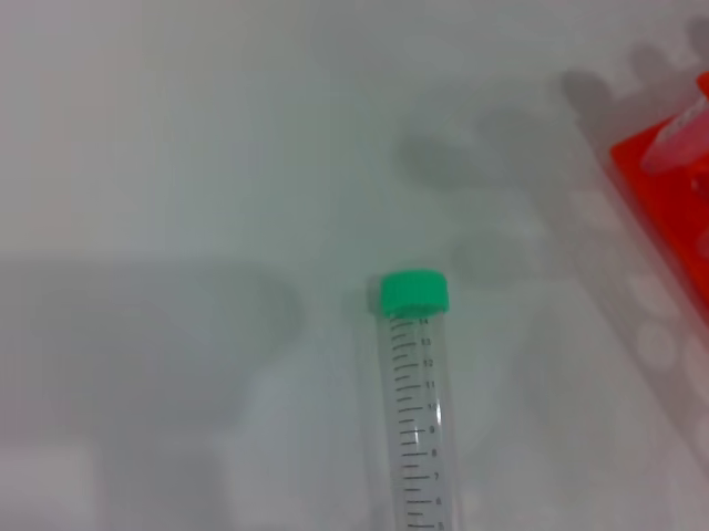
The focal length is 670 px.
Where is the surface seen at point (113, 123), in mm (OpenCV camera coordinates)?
(-73, -46, 213)

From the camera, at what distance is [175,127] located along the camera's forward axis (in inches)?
8.59

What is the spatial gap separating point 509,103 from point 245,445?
0.522 feet

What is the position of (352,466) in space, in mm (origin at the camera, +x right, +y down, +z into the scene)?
(2, 58, 199)

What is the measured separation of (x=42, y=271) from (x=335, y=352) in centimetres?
8.8

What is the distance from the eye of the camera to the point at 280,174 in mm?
223

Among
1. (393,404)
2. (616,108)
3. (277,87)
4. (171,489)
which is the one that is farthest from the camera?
(616,108)

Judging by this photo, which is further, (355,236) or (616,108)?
(616,108)

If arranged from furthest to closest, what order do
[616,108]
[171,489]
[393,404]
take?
1. [616,108]
2. [393,404]
3. [171,489]

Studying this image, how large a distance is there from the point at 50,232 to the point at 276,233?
0.07m

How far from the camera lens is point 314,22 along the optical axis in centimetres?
24.6

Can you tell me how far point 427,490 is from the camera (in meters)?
0.20

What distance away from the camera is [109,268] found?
7.82 inches

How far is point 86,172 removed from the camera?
0.21m

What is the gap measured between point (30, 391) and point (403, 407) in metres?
0.11

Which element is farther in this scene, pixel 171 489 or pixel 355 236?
pixel 355 236

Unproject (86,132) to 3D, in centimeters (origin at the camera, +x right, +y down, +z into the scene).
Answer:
(-8.0, -4.2, 21.0)

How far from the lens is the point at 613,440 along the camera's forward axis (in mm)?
225

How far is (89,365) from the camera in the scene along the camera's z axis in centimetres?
18.9

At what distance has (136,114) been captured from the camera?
0.22m

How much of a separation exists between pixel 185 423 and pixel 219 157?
0.09m

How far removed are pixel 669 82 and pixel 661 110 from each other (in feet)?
0.05

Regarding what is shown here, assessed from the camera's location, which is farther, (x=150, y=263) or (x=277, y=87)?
(x=277, y=87)
